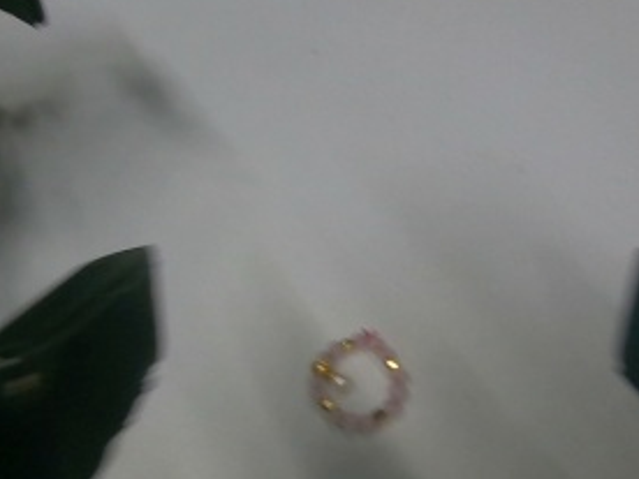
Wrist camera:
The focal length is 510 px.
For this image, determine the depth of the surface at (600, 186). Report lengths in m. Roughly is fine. 0.17
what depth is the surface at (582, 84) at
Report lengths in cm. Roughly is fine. 20
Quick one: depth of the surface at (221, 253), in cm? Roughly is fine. 18
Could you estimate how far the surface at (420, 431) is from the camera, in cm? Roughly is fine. 13
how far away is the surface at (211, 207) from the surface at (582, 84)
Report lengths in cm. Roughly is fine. 15
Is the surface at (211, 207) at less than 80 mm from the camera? no
